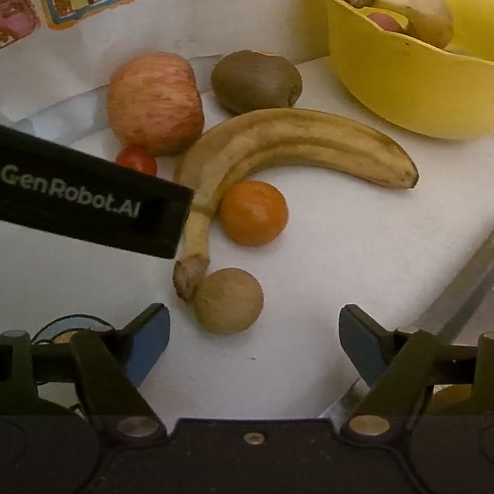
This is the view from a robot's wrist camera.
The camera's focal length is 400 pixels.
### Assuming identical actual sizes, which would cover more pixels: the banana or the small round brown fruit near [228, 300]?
the small round brown fruit

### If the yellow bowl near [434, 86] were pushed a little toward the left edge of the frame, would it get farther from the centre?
no

